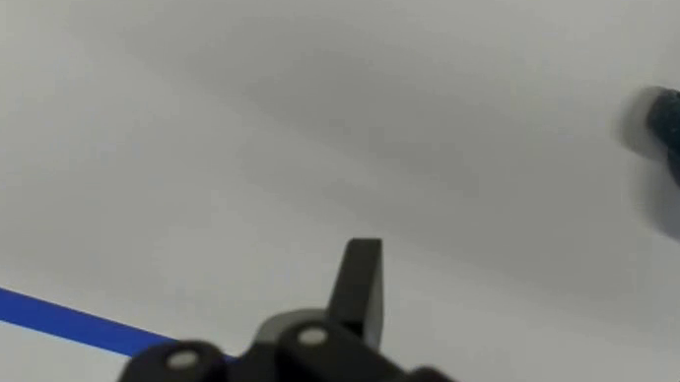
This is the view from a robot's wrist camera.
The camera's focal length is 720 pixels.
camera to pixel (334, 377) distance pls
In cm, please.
10.5 centimetres
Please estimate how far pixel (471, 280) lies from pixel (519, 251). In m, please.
0.038 metres
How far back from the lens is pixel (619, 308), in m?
0.510 metres
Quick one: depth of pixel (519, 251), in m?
0.475 metres
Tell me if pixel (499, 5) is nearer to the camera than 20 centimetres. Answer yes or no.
no
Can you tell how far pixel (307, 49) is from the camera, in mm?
393 millimetres
